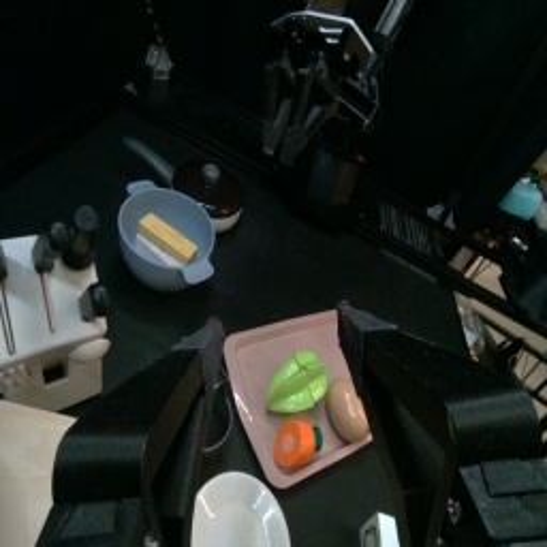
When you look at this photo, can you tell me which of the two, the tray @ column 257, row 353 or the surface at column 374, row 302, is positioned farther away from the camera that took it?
The surface at column 374, row 302.
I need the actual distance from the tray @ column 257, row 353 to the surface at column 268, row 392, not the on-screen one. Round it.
5 cm.
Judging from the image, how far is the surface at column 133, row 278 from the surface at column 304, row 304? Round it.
22 cm.
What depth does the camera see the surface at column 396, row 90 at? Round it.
66 cm.
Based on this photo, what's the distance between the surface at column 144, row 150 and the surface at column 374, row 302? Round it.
39 cm.
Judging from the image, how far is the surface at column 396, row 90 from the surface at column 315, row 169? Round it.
24 cm.
